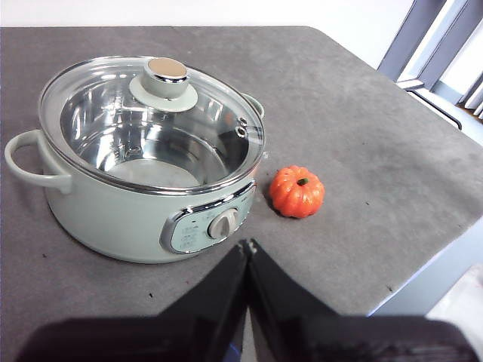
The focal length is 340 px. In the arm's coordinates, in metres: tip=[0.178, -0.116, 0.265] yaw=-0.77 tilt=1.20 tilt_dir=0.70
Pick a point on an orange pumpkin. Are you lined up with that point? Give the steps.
Orange pumpkin: pixel (297, 191)
Spot straight below the gripper: below the image
Gap right in the image ~ 0.129 m
Gap up in the image ~ 0.272 m
Image right, in the arm's axes = (cos(yaw), sin(yaw)) = (cos(-0.77), sin(-0.77)) = (0.718, -0.696)
Image up, in the arm's axes = (-sin(yaw), cos(yaw)) = (0.696, 0.718)
Move = gap right * image right + gap up * image up = 0.129 * (0.718, -0.696) + 0.272 * (0.696, 0.718) = (0.282, 0.106) m
New position = tip + move = (0.178, -0.116) + (0.282, 0.106) = (0.460, -0.010) m
Distance to move = sqrt(0.282**2 + 0.106**2) = 0.301 m
Lined up (within 0.02 m)? 0.301 >= 0.02, so no
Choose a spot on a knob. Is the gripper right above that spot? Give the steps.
Knob: pixel (223, 225)
Spot straight below the gripper: below the image
Gap right in the image ~ 0.018 m
Gap up in the image ~ 0.154 m
Image right, in the arm's axes = (cos(yaw), sin(yaw)) = (cos(-0.77), sin(-0.77)) = (0.718, -0.696)
Image up, in the arm's axes = (-sin(yaw), cos(yaw)) = (0.696, 0.718)
Move = gap right * image right + gap up * image up = 0.018 * (0.718, -0.696) + 0.154 * (0.696, 0.718) = (0.120, 0.098) m
New position = tip + move = (0.178, -0.116) + (0.120, 0.098) = (0.298, -0.018) m
Distance to move = sqrt(0.120**2 + 0.098**2) = 0.155 m
Lined up (within 0.02 m)? 0.155 >= 0.02, so no
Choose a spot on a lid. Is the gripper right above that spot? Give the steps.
Lid: pixel (176, 137)
Spot straight below the gripper: below the image
Gap right in the image ~ -0.054 m
Gap up in the image ~ 0.323 m
Image right, in the arm's axes = (cos(yaw), sin(yaw)) = (cos(-0.77), sin(-0.77)) = (0.718, -0.696)
Image up, in the arm's axes = (-sin(yaw), cos(yaw)) = (0.696, 0.718)
Move = gap right * image right + gap up * image up = -0.054 * (0.718, -0.696) + 0.323 * (0.696, 0.718) = (0.186, 0.269) m
New position = tip + move = (0.178, -0.116) + (0.186, 0.269) = (0.364, 0.153) m
Distance to move = sqrt(0.186**2 + 0.269**2) = 0.327 m
Lined up (within 0.02 m)? 0.327 >= 0.02, so no
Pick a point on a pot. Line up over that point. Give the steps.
Pot: pixel (149, 145)
Spot straight below the gripper: below the image
Gap right in the image ~ -0.090 m
Gap up in the image ~ 0.320 m
Image right, in the arm's axes = (cos(yaw), sin(yaw)) = (cos(-0.77), sin(-0.77)) = (0.718, -0.696)
Image up, in the arm's axes = (-sin(yaw), cos(yaw)) = (0.696, 0.718)
Move = gap right * image right + gap up * image up = -0.090 * (0.718, -0.696) + 0.320 * (0.696, 0.718) = (0.158, 0.292) m
New position = tip + move = (0.178, -0.116) + (0.158, 0.292) = (0.336, 0.176) m
Distance to move = sqrt(0.158**2 + 0.292**2) = 0.332 m
Lined up to begin with (within 0.02 m)? 0.332 >= 0.02, so no
